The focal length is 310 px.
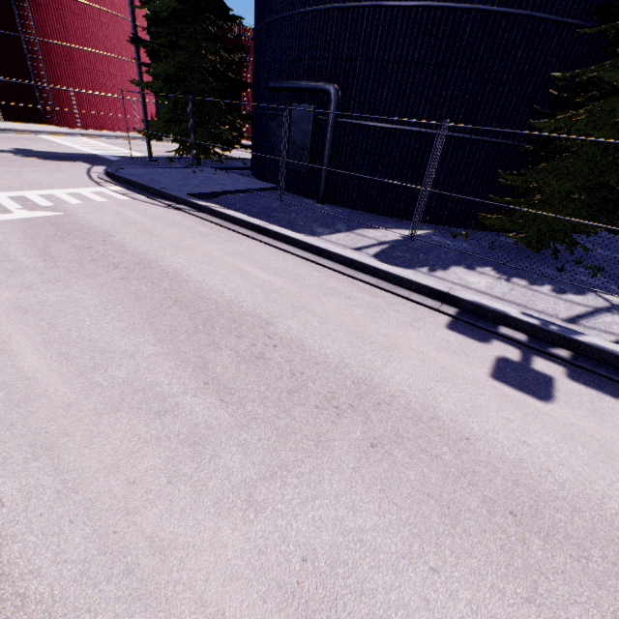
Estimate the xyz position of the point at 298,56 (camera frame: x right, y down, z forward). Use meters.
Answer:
(-0.41, -9.37, 11.46)

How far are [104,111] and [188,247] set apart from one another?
3227 centimetres

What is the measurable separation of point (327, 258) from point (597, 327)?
5.84m

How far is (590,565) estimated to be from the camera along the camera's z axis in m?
2.44

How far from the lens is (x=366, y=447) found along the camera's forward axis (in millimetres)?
3127

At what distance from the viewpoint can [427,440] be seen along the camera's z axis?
10.8ft

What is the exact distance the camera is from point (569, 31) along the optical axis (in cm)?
891

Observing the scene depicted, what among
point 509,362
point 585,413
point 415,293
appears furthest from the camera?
point 415,293

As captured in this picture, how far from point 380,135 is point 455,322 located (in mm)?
8227

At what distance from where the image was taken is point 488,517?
2.67 m

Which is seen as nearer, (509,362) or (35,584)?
(35,584)

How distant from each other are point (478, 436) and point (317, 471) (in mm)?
1877

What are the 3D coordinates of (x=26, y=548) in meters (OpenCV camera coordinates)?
(-1.93, 1.64, 2.12)

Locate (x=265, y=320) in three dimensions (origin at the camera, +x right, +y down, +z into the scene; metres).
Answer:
(-0.70, 0.18, 4.90)

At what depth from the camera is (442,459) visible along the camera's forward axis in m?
3.11

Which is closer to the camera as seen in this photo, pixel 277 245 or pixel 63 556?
pixel 63 556

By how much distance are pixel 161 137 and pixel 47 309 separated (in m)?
14.1

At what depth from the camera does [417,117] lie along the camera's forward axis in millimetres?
10266

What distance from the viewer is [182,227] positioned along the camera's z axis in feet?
27.2

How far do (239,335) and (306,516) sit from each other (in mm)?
2575

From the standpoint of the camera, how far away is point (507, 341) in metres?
5.23

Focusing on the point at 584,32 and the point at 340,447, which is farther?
the point at 584,32

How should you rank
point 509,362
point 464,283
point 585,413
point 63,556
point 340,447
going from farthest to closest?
1. point 464,283
2. point 509,362
3. point 585,413
4. point 340,447
5. point 63,556
